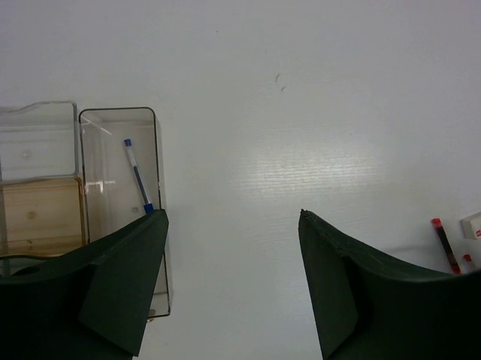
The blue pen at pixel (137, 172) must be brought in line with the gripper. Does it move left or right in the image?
right

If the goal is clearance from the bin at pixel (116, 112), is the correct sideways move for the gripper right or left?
right

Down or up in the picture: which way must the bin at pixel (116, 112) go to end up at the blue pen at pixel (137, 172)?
down

